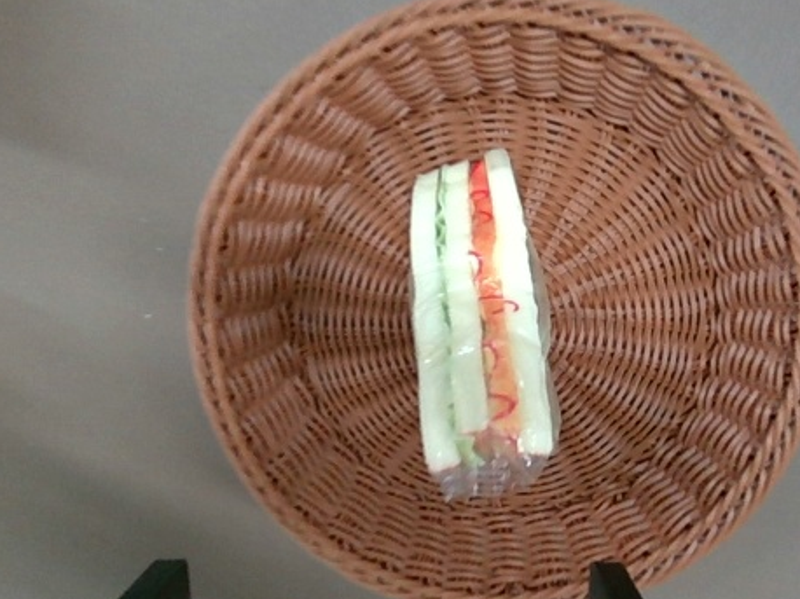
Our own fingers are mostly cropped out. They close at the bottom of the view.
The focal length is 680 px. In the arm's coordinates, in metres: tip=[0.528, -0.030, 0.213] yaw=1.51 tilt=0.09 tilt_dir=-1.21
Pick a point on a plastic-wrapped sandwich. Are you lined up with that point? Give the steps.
Plastic-wrapped sandwich: pixel (481, 315)
Where the gripper would land: (428, 454)
Offset right in the image: about 0.018 m
Offset up in the image: about 0.045 m
Image right, in the arm's axes = (cos(yaw), sin(yaw)) = (cos(1.51), sin(1.51)) = (0.061, 0.998)
Image up, in the arm's axes = (-sin(yaw), cos(yaw)) = (-0.998, 0.061)
Move = offset right * image right + offset up * image up = 0.018 * (0.061, 0.998) + 0.045 * (-0.998, 0.061) = (-0.044, 0.021) m
Target = tip + move = (0.528, -0.030) + (-0.044, 0.021) = (0.484, -0.009) m
Distance to move = sqrt((-0.044)^2 + 0.021^2) = 0.049 m
Lined up (within 0.02 m)? 0.049 >= 0.02, so no
